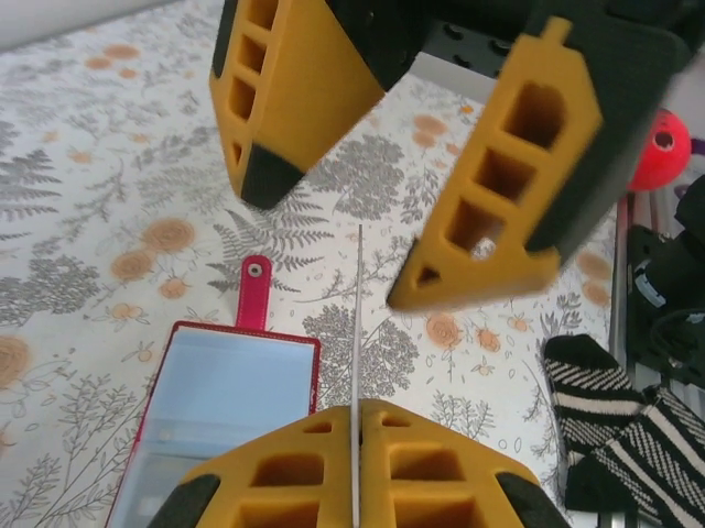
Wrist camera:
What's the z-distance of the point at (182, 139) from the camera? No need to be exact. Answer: About 0.45 m from the camera.
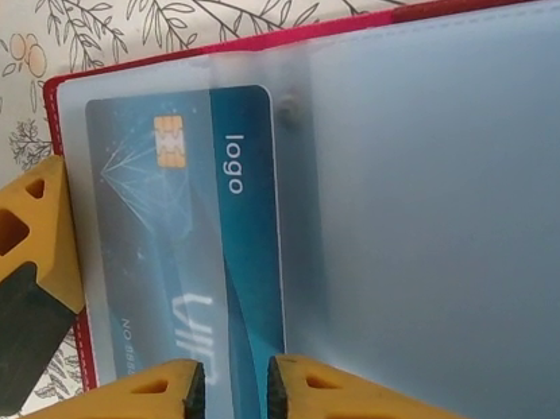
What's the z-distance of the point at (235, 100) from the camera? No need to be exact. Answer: About 0.10 m from the camera.
